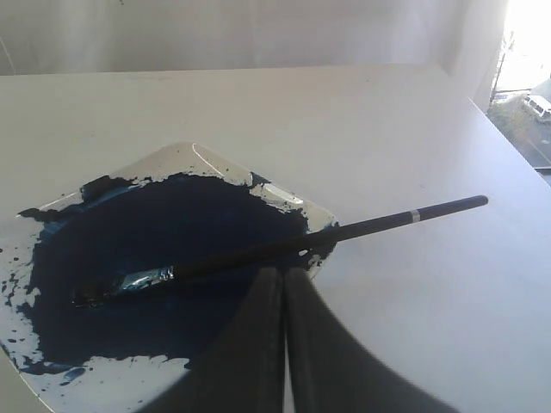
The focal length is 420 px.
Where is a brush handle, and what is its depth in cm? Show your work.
Location: (211, 264)
Endpoints: (174, 274), (485, 196)
Span in pixels = sqrt((485 - 174)^2 + (274 - 196)^2) = 321 px
Actual span: about 23.8 cm
Distance = focal length * actual span / span in pixels = 420 * 23.8 / 321 = 31.1 cm
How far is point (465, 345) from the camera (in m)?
0.278
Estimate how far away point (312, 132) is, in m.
0.523
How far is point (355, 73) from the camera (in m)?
0.675
